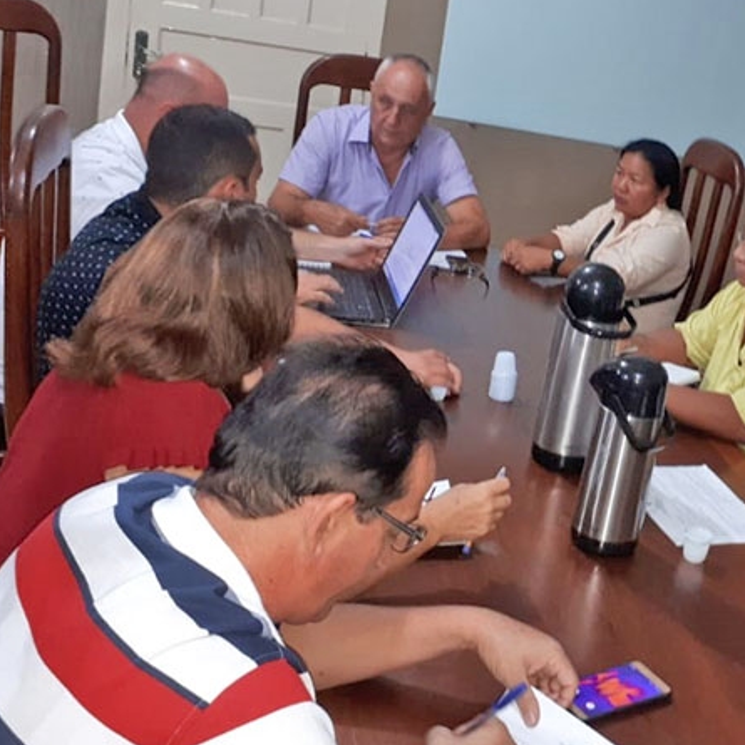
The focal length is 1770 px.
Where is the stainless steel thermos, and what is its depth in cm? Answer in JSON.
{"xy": [578, 364], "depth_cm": 298.1}
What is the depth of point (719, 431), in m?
3.345
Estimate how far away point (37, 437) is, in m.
2.660
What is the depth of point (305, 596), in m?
2.127
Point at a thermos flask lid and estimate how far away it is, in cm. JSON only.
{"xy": [631, 385], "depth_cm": 268.4}
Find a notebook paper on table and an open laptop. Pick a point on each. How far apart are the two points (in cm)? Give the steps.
Notebook paper on table: at (702, 508), depth ≈ 299.2 cm
Open laptop: at (389, 277), depth ≈ 389.8 cm
Difference in the image plane ≈ 72.4 cm
Depth difference = 389.8 - 299.2 = 90.6 cm
Straight-line distance = √(difference in the image plane² + depth difference²) = √(72.4² + 90.6²) = 116.0 cm
